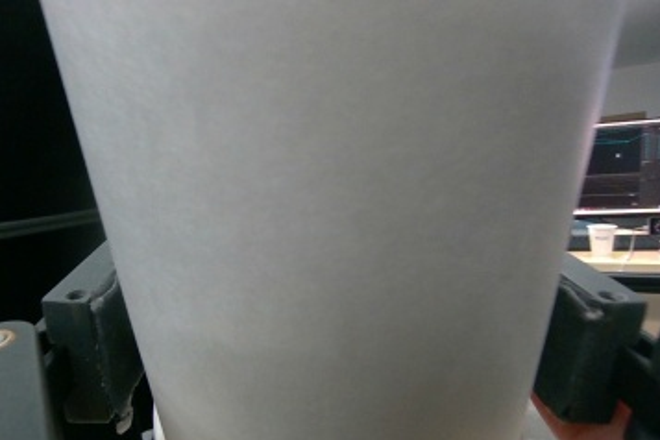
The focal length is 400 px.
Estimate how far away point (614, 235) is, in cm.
130.3
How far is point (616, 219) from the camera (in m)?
1.489
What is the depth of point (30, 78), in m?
1.073
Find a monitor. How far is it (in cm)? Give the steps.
Location: (635, 161)
Edge pixels: (625, 123), (627, 216)
Size in pixels = √((627 - 625)² + (216 - 123)²) = 93 px
Real size ≈ 33.9 cm
Distance from the camera = focal length × real size / size in pixels = 400 × 33.9 / 93 = 145.8 cm
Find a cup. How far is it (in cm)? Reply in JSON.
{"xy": [599, 230], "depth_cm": 131.4}
